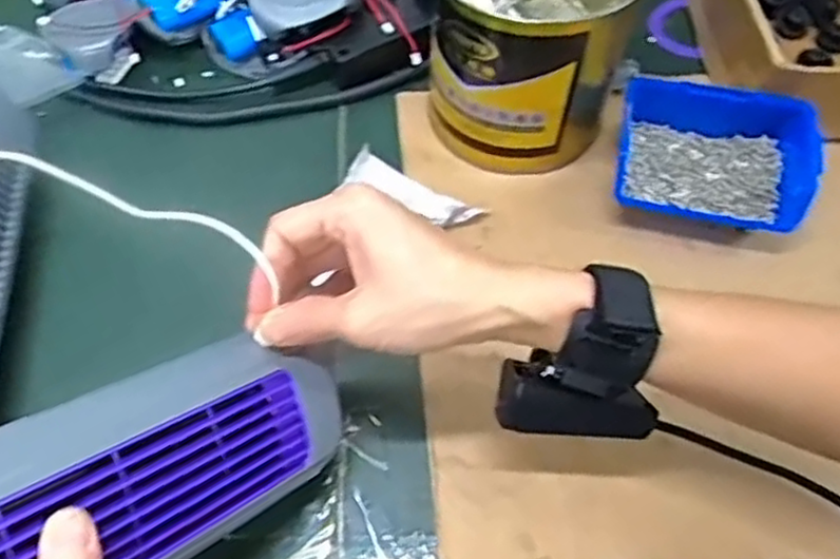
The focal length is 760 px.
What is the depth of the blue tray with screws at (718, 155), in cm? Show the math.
Edge pixels: (619, 139), (823, 173)
True size ~ 13.1 cm
Apparent size = sqrt((823 - 619)**2 + (173 - 139)**2) = 207 px
Depth = focal length * true size / apparent size = 760 * 13.1 / 207 = 48.1 cm
